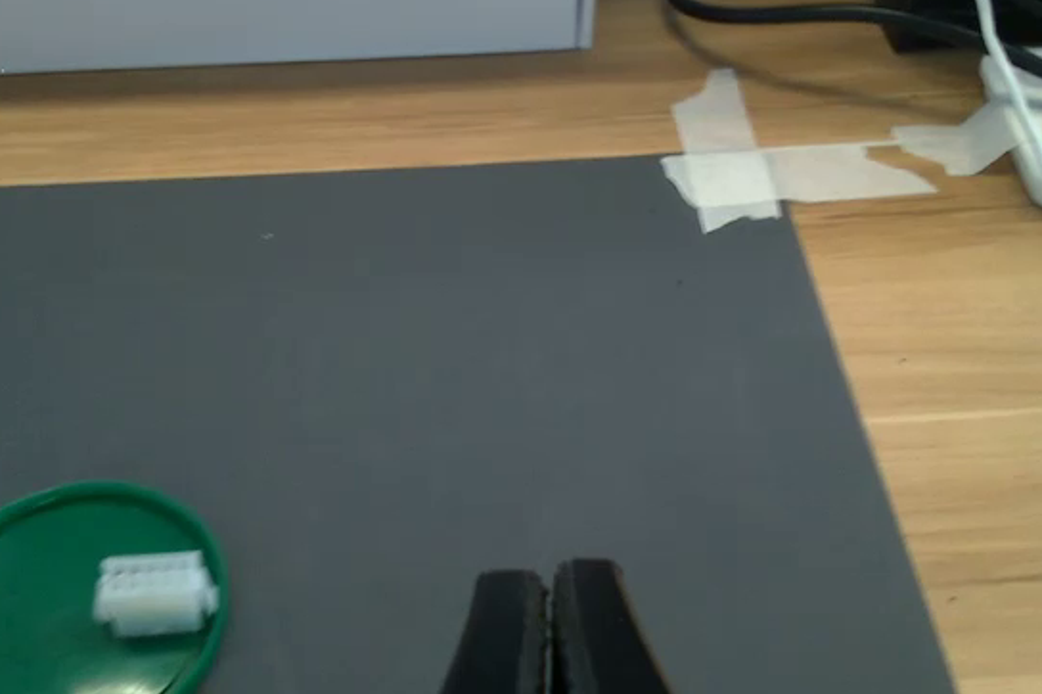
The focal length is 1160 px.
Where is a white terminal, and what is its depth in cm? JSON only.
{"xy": [150, 595], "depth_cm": 32.2}
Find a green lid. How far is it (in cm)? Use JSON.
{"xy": [22, 687], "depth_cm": 32.1}
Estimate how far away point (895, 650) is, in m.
0.33
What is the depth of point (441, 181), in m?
0.46
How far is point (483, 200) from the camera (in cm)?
45.4
